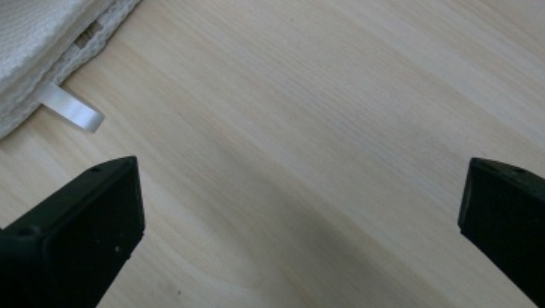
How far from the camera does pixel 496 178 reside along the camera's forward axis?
0.077m

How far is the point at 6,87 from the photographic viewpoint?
0.483ft

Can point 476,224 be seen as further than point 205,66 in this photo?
No

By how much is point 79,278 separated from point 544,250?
9.2 centimetres

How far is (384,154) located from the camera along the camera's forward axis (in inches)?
6.01

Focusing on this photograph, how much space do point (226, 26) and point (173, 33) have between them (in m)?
0.028

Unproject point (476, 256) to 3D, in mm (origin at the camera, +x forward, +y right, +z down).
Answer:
(142, 89, 45)

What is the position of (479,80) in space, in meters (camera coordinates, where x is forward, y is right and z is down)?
(0.156, 0.100, -0.036)

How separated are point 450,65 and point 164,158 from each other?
0.147 metres

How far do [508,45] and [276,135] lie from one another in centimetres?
12.2

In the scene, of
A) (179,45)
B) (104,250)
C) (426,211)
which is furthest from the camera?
(179,45)

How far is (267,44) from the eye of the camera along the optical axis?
166 mm

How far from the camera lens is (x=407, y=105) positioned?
0.512 ft

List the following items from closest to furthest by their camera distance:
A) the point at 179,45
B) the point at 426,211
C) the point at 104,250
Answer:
the point at 104,250 → the point at 426,211 → the point at 179,45

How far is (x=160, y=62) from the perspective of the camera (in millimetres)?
168

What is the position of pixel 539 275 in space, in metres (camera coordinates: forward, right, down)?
(0.068, 0.055, 0.025)

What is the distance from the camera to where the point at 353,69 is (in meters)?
0.161

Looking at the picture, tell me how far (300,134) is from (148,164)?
0.246ft

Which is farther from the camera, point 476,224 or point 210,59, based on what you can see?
point 210,59

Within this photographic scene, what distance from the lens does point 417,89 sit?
15.7 cm

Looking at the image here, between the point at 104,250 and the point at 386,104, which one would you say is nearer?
the point at 104,250

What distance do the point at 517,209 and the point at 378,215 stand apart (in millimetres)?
78

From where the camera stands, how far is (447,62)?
0.159 m
